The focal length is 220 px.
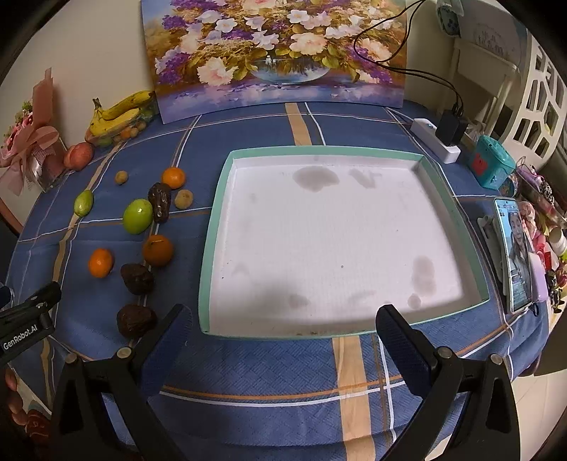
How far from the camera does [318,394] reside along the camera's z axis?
150 mm

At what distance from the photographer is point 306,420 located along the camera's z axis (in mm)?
137

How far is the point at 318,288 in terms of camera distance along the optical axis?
201 mm

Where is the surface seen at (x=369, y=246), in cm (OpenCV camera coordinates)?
(9.3, 0.3, 22.0)

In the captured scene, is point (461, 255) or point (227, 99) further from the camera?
point (227, 99)

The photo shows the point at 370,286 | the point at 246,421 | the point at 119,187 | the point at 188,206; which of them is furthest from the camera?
the point at 119,187

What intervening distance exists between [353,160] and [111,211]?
0.385 metres

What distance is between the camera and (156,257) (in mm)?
202

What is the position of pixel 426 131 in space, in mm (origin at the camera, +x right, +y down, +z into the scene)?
(285, -221, 318)

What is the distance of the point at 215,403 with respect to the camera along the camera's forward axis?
0.480ft

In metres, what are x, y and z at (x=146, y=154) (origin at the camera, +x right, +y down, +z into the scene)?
(-0.267, -0.176, 0.340)

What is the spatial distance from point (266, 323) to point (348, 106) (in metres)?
0.462

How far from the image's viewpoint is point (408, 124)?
0.372 meters

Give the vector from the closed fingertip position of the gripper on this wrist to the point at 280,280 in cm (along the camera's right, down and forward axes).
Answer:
(-0.3, -0.1, 7.7)

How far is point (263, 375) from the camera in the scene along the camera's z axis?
0.530ft

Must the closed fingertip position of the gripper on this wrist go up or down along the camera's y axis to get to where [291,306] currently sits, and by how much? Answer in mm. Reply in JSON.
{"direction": "down", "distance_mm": 22}

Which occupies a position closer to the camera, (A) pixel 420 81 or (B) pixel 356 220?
(B) pixel 356 220

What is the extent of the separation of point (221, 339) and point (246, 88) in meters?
0.466

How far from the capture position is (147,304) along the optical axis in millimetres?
196

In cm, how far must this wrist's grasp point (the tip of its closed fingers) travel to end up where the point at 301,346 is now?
7.2

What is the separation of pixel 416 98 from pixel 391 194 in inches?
19.31

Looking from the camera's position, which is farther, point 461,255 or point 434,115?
point 434,115

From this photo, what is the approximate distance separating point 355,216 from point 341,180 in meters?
0.062

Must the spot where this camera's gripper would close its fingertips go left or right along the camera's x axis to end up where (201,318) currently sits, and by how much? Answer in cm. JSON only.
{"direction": "left", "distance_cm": 6.8}

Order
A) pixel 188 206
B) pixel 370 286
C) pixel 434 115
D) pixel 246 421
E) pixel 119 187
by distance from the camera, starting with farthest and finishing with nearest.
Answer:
pixel 434 115 → pixel 119 187 → pixel 188 206 → pixel 370 286 → pixel 246 421

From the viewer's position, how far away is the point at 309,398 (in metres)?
0.148

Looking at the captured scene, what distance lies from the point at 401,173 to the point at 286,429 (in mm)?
346
